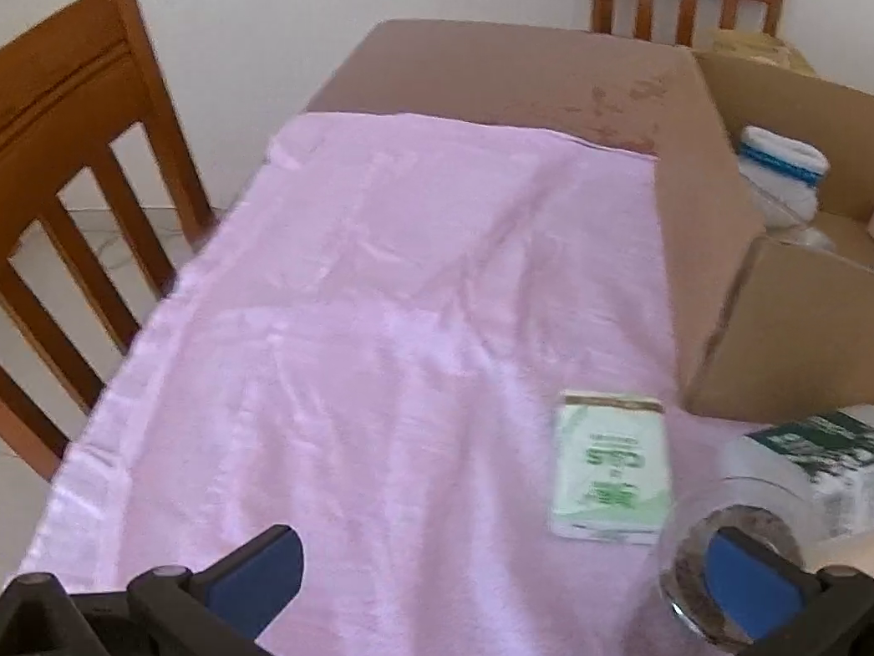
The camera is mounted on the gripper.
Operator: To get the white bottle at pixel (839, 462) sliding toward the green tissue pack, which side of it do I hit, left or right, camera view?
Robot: right
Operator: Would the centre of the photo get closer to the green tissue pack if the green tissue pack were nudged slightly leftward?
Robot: yes
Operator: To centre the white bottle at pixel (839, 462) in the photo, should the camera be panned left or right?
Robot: right
